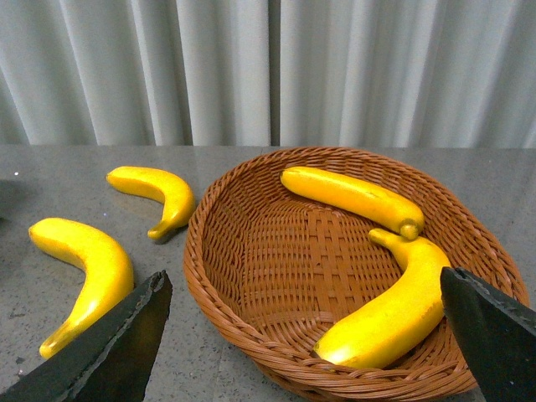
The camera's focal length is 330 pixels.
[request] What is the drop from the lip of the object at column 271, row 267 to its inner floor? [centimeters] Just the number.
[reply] 5.7
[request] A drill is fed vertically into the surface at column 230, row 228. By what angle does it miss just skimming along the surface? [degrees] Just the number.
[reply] 31
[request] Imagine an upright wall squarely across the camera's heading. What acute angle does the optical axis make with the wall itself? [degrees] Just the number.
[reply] 61
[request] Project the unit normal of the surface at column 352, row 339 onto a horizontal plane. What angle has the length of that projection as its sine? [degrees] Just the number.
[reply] 3
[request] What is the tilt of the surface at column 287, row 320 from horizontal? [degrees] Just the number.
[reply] 1
